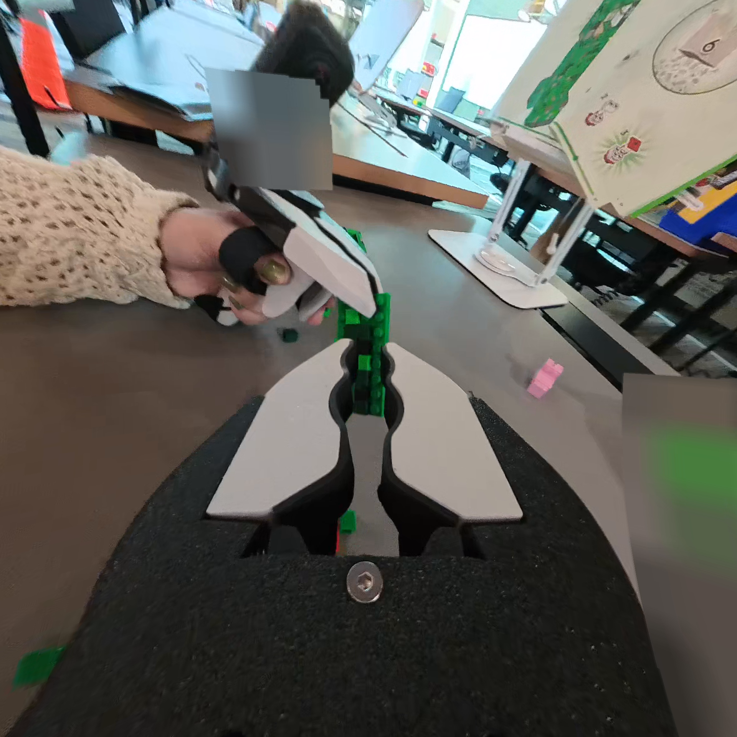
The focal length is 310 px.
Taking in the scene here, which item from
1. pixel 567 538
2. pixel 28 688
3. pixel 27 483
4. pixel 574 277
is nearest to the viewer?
pixel 567 538

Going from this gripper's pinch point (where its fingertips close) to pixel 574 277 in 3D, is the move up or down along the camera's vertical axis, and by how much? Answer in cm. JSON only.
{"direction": "up", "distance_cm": 57.4}

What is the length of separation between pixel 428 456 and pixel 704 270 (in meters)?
2.058

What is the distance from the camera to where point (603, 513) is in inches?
9.10

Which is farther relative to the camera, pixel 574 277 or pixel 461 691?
pixel 574 277

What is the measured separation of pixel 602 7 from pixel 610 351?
0.435 meters

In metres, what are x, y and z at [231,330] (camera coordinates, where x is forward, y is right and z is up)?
(0.249, -0.110, 0.031)

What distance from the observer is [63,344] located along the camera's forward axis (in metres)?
0.197

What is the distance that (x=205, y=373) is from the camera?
213mm

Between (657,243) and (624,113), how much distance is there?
1.429m

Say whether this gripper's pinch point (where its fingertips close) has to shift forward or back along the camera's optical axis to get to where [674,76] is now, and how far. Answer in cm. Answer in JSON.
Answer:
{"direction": "forward", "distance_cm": 14.9}

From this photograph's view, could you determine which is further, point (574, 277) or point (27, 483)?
point (574, 277)

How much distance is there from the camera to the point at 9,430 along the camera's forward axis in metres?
0.156

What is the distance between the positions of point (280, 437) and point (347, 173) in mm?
623

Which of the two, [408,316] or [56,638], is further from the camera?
[408,316]

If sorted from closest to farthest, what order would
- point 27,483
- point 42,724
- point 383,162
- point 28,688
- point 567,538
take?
point 42,724 → point 567,538 → point 28,688 → point 27,483 → point 383,162

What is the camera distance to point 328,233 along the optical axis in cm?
18.5

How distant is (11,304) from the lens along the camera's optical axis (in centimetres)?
20.3

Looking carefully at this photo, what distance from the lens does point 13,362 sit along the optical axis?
180 millimetres

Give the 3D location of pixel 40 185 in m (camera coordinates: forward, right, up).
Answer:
(0.194, -0.206, 0.115)

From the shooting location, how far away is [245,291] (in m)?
0.201

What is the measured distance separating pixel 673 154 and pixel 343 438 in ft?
1.381

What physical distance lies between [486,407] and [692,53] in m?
0.449

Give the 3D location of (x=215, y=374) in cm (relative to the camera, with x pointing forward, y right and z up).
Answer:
(21.5, -10.6, -0.4)

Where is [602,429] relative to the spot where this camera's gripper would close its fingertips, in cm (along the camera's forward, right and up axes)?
(15.9, 22.9, -6.9)

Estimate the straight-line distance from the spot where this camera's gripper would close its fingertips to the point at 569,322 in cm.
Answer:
43.5

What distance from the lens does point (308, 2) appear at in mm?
159
